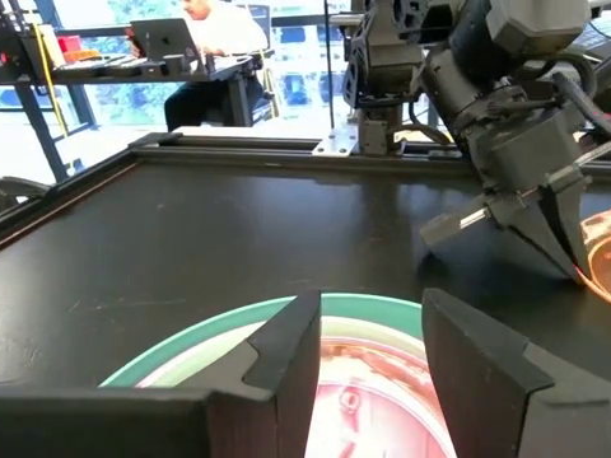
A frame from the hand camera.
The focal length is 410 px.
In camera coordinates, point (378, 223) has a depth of 409 mm.
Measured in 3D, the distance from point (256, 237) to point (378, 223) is 121 mm.
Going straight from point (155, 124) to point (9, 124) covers 1484 mm.
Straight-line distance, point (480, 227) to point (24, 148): 4086 mm.
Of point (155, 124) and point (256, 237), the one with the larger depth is point (155, 124).
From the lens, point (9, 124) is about 3883 mm away.
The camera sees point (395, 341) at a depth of 212 mm.
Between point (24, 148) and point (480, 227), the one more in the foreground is point (480, 227).
